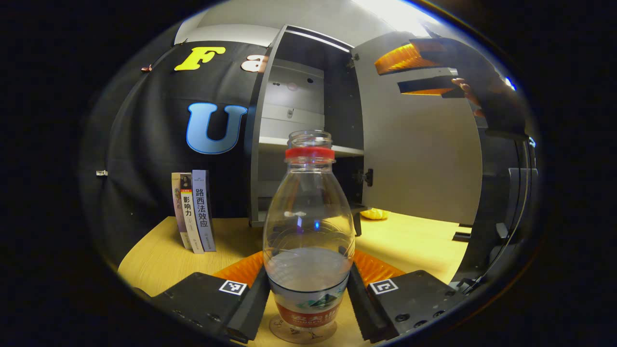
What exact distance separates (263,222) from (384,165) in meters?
0.375

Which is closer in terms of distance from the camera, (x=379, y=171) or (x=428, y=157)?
(x=428, y=157)

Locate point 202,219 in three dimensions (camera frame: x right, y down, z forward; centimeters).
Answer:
(-27.9, 13.3, 33.0)

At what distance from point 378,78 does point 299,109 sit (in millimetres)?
395

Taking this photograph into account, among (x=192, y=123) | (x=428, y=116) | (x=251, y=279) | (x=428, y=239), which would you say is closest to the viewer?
(x=251, y=279)

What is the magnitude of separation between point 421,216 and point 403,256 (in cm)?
17.0

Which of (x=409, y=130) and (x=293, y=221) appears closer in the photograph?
(x=293, y=221)

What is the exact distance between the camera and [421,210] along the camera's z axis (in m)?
0.299

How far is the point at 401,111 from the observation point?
341 mm

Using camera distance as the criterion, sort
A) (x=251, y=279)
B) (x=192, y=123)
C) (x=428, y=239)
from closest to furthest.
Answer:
(x=251, y=279)
(x=428, y=239)
(x=192, y=123)

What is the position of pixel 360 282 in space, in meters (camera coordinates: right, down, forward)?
(0.032, 0.073, 0.067)

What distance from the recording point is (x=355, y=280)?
0.233ft

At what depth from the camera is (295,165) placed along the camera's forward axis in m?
0.088

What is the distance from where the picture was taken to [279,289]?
7.3cm

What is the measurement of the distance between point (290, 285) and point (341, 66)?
0.867 meters

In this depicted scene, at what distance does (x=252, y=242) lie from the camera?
0.456 m

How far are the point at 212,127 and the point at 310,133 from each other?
0.758 m

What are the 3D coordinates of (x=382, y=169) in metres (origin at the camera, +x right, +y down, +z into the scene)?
(0.228, -0.020, 0.423)

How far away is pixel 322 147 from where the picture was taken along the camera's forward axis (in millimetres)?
87

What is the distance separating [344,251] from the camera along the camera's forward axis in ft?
0.253

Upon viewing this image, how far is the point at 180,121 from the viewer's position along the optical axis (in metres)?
0.531

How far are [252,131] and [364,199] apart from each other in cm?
41.1

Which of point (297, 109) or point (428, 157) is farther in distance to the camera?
point (297, 109)
